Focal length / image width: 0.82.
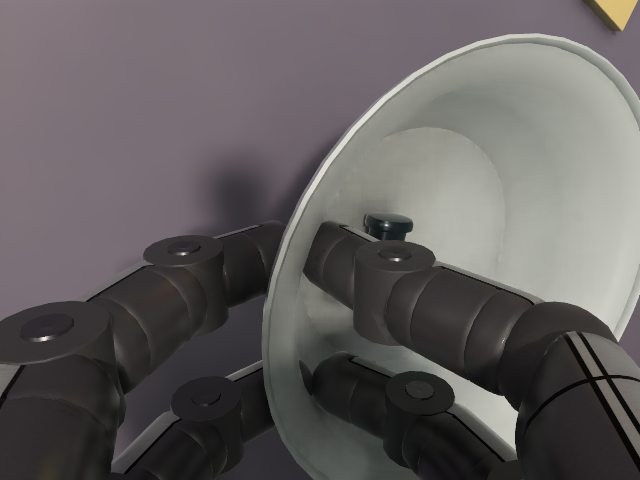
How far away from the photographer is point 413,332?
3.70 inches

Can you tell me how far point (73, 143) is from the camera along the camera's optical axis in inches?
6.05

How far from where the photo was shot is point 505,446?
10.8cm

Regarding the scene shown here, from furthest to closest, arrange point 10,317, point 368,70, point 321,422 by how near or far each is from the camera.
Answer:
point 368,70, point 321,422, point 10,317

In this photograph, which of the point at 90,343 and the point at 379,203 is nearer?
the point at 90,343

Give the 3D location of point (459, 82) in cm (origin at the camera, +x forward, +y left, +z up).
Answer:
(11.6, -3.0, 3.4)

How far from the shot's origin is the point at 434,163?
0.525ft

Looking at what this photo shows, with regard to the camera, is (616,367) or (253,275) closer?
(616,367)

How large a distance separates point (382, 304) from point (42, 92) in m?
0.11

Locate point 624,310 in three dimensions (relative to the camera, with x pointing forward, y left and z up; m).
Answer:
(0.170, -0.097, -0.023)

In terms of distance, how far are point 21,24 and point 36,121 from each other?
2.5 cm

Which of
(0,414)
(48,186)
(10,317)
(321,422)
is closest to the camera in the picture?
(0,414)

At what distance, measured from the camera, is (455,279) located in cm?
9.3

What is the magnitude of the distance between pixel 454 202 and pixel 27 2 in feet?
0.43

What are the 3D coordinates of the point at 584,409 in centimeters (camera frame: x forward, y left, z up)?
(6.1, -3.0, -2.0)

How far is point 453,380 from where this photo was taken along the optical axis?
0.588 ft

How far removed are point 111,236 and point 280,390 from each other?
8.3cm

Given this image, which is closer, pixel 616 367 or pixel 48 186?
pixel 616 367

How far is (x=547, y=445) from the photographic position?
6.1 centimetres

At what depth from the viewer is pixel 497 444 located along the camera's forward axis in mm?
107

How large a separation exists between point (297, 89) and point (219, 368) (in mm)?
108

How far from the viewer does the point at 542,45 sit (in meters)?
0.12

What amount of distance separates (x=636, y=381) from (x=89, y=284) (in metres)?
0.15
